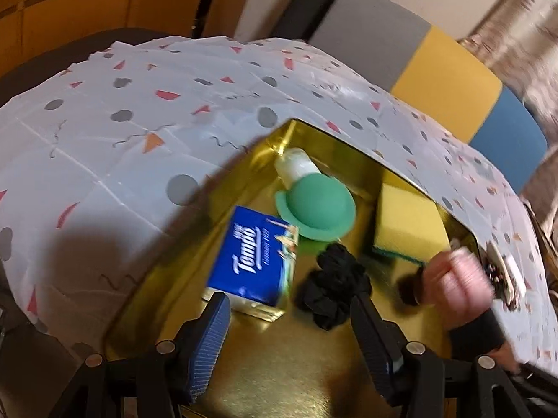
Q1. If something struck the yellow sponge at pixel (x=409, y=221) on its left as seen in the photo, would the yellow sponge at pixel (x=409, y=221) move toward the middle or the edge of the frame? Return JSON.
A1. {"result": "the edge"}

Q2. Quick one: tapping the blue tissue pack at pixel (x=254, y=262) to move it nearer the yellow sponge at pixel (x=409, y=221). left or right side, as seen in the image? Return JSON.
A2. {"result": "left"}

